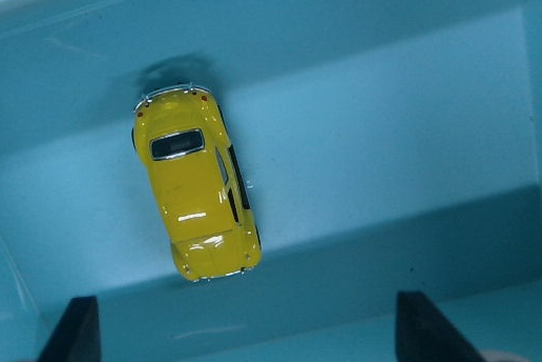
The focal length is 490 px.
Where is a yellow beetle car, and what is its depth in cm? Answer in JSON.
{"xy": [179, 134], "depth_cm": 22.9}
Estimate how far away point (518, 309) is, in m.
0.267
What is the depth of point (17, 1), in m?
0.152
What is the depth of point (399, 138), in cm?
25.7
